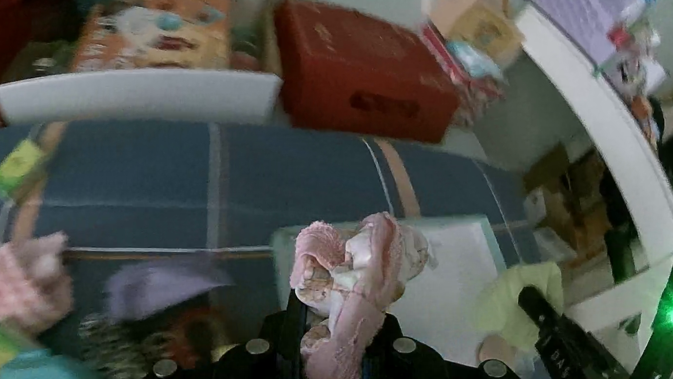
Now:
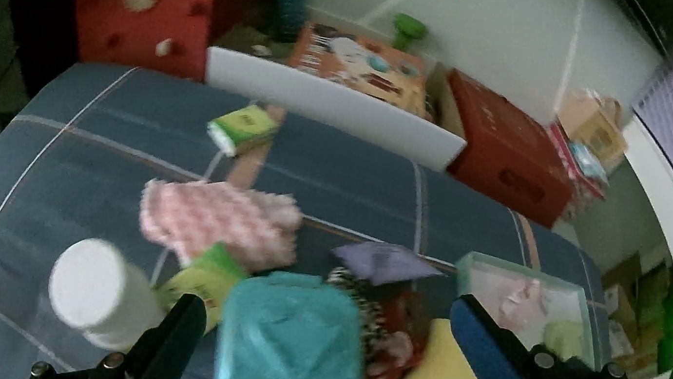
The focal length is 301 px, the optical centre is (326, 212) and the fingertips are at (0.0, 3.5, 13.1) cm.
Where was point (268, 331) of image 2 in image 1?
out of view
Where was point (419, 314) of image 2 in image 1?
[214, 335]
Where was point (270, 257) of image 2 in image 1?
[43, 317]
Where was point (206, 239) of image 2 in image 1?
out of view
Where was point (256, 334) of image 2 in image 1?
out of view
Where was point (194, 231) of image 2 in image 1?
out of view
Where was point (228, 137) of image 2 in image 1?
[2, 189]
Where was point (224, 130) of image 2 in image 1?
out of view
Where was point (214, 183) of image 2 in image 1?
out of view
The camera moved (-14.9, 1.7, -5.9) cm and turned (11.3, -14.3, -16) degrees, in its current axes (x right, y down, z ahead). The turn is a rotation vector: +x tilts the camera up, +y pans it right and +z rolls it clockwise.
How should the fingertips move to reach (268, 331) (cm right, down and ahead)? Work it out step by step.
Same point in image 1: out of view, so can't triangulate
Depth by eye ≈ 15.0 cm
Right of the camera ≈ -3.1 cm
Down from the camera ≈ 6.4 cm
Offset = (right, down, depth) - fingertips = (-3.1, 6.4, 15.0) - (0.0, 3.5, 13.1) = (-3.1, 2.9, 1.9) cm
Between the fingers? no
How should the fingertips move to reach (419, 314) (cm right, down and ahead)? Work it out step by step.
Same point in image 1: (214, 335)
Lens distortion: too large to triangulate
Depth by eye ≈ 26.6 cm
Right of the camera ≈ 8.9 cm
Down from the camera ≈ 9.8 cm
Offset = (right, down, depth) - fingertips = (8.9, 9.8, 26.6) - (0.0, 3.5, 13.1) = (8.9, 6.3, 13.5) cm
Between the fingers? no
